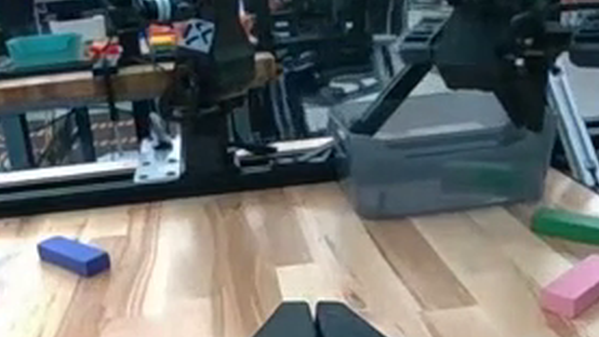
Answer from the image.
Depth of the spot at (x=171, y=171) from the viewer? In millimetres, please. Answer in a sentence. The camera sees the spot at (x=171, y=171) at a depth of 774 mm.
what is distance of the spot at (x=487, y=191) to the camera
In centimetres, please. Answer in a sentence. The spot at (x=487, y=191) is at a depth of 65.6 cm.
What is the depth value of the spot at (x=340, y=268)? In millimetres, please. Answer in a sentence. The depth of the spot at (x=340, y=268) is 556 mm.
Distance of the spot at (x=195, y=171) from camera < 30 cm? nope
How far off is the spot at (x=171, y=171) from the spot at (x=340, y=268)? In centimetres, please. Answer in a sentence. The segment joining the spot at (x=340, y=268) and the spot at (x=171, y=171) has a length of 28.9 cm.
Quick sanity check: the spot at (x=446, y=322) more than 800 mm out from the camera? nope
